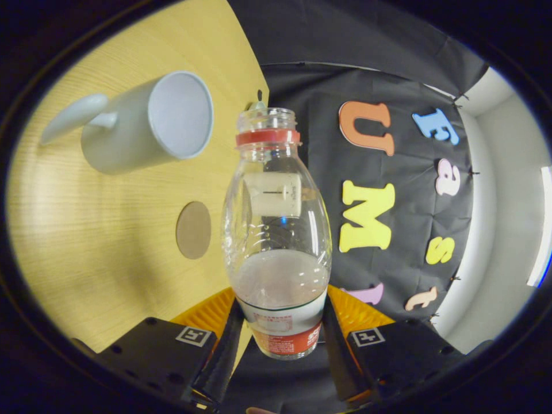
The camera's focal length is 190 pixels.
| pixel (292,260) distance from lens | 8.5 centimetres |
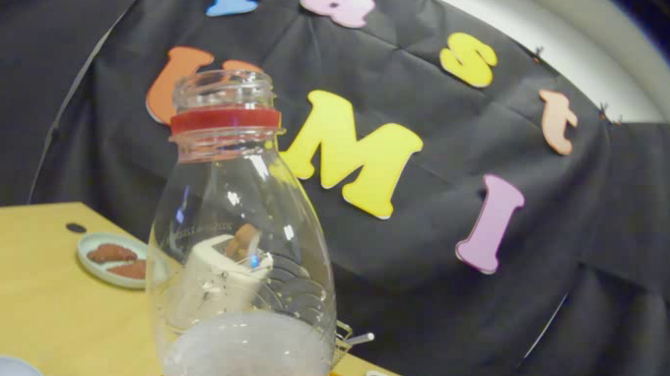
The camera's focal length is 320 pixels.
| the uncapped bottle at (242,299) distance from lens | 7.5 centimetres |
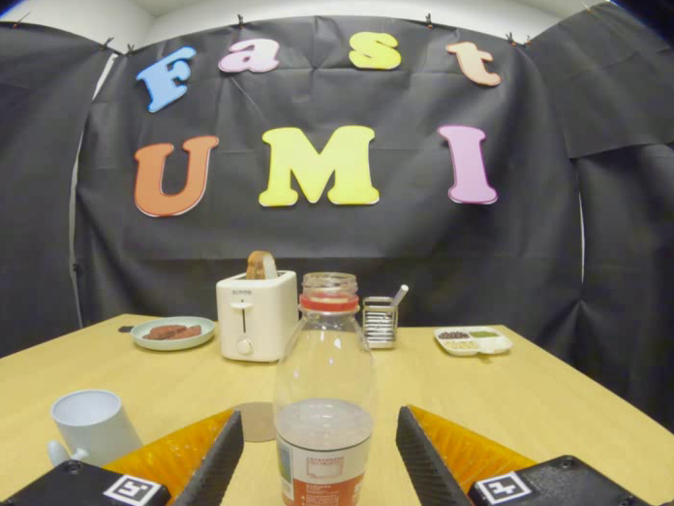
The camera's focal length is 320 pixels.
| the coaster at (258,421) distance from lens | 31.2 centimetres |
